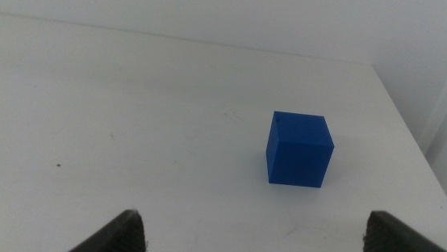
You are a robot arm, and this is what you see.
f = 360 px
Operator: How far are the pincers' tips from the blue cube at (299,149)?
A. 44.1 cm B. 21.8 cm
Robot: B. 21.8 cm
